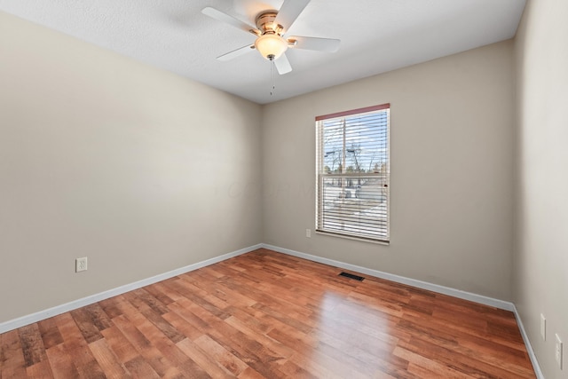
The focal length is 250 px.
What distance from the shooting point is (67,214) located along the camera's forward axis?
87.5 inches

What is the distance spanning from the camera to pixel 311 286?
2768 millimetres

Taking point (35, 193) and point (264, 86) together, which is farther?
point (264, 86)

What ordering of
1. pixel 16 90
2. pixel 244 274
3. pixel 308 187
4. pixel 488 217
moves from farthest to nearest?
1. pixel 308 187
2. pixel 244 274
3. pixel 488 217
4. pixel 16 90

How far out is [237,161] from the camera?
12.5 feet

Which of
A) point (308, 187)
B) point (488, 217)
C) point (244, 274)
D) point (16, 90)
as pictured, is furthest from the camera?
point (308, 187)

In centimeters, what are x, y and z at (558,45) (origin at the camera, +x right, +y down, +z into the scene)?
(134, -70, 121)

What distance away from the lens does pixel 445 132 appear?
2529mm

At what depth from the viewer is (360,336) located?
1.88 meters

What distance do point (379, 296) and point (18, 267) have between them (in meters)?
3.18

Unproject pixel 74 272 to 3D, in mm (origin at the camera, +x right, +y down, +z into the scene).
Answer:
(-1931, 768, 2277)

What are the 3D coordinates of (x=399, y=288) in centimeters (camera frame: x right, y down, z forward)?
(127, 108, 272)

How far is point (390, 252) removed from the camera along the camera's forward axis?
2.92 m

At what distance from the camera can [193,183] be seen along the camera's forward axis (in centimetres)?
324

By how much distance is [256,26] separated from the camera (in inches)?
80.2

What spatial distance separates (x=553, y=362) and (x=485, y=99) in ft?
6.84

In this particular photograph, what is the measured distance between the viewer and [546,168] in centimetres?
140

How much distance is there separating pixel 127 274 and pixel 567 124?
3.53 metres

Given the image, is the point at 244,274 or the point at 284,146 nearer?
the point at 244,274

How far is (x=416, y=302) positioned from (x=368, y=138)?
6.17ft

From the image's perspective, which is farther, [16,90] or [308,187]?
[308,187]

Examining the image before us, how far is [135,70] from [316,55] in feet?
6.33

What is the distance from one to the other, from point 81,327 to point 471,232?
355 centimetres
